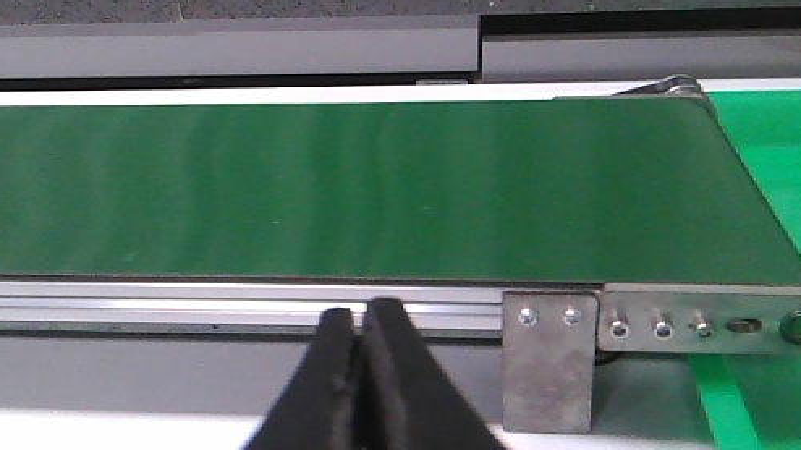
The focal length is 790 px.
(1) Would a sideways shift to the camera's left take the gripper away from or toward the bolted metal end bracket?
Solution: Away from
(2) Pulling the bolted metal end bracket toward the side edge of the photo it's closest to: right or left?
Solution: Right
